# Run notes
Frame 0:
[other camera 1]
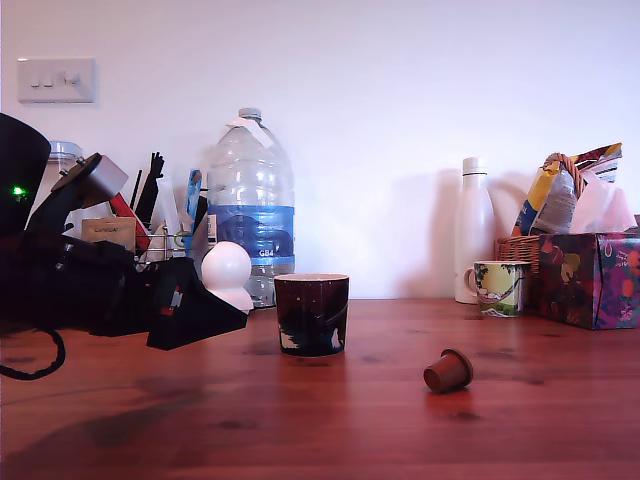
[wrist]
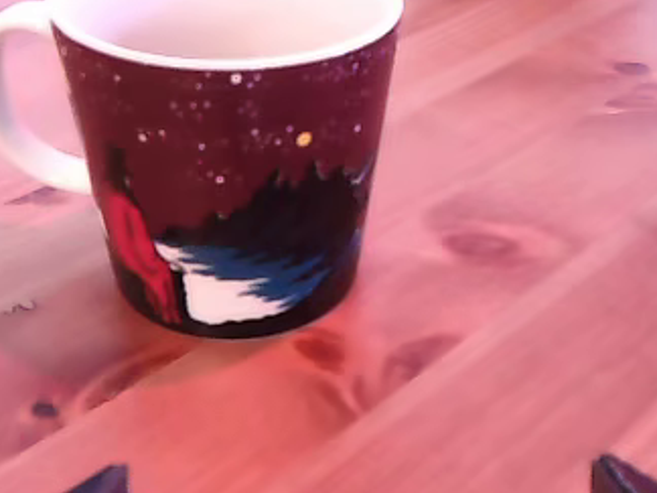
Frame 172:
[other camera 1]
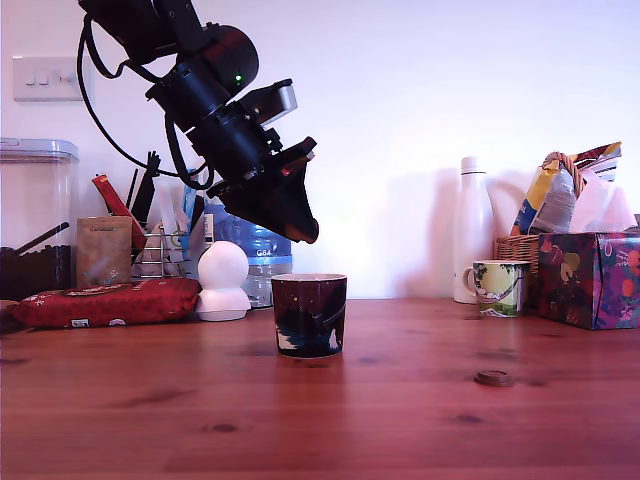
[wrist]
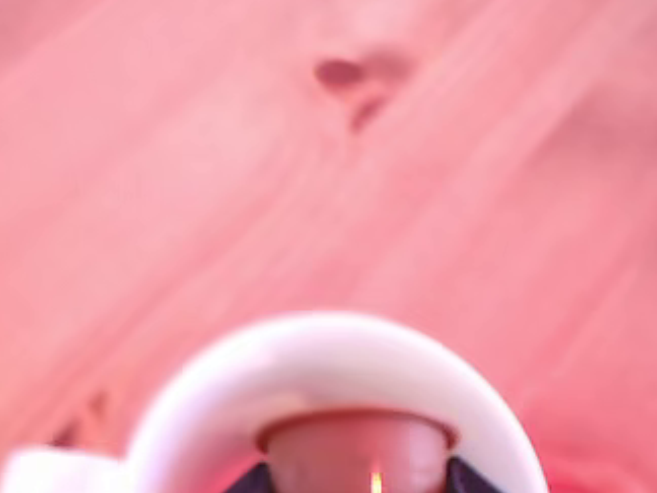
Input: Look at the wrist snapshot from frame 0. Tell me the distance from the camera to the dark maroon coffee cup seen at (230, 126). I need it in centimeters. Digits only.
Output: 19.0
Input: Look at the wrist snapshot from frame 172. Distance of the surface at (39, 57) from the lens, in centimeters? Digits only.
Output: 29.3
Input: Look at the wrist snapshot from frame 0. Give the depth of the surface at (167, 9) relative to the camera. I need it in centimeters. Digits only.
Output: 24.4
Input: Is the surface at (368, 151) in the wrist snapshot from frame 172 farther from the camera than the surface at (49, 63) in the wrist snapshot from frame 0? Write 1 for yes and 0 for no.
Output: 0
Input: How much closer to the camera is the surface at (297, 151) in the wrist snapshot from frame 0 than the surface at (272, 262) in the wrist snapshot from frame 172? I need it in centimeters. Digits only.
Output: 7.3
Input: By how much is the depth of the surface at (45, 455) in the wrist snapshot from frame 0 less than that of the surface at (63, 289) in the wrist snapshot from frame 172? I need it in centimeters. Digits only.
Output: 6.1
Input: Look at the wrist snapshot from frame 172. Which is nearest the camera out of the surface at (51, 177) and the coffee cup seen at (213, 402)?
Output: coffee cup seen at (213, 402)
